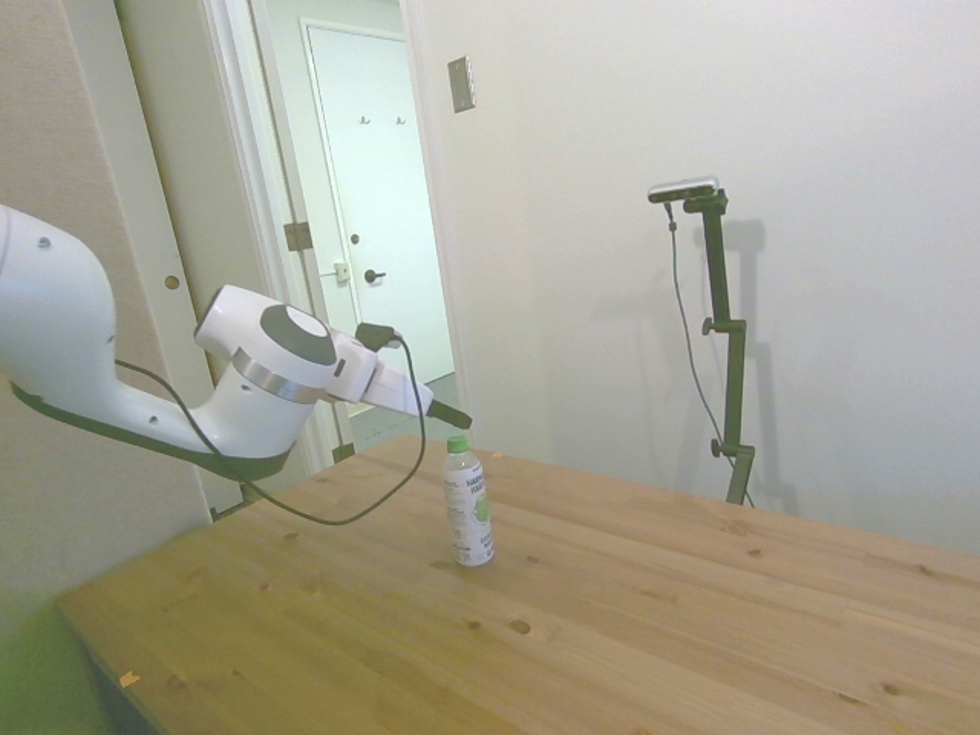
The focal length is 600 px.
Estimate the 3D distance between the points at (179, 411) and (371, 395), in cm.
19.3
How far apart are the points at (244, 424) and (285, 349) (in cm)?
8.6
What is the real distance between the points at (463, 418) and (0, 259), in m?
0.514
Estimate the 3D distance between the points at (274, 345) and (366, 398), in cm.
13.8
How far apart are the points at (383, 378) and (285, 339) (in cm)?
13.4
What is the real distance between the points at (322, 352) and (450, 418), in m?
0.231
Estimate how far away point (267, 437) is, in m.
0.600
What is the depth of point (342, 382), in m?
0.683
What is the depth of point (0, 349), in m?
0.418
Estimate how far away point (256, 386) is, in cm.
58.1
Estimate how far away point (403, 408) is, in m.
0.694
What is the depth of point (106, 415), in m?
0.504
